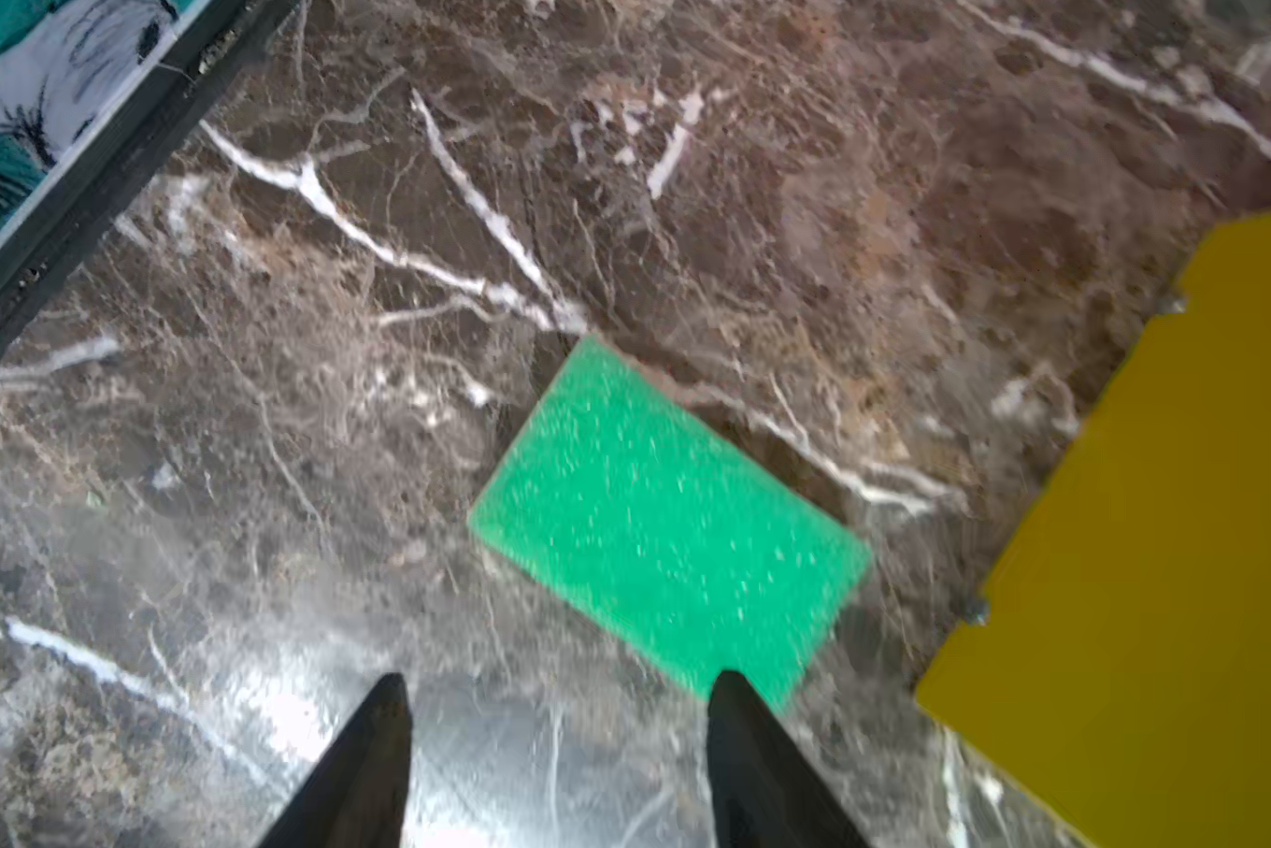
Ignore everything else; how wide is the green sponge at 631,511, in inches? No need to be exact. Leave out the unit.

3

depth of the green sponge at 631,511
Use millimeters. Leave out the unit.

198

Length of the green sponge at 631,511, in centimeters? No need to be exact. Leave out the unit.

11

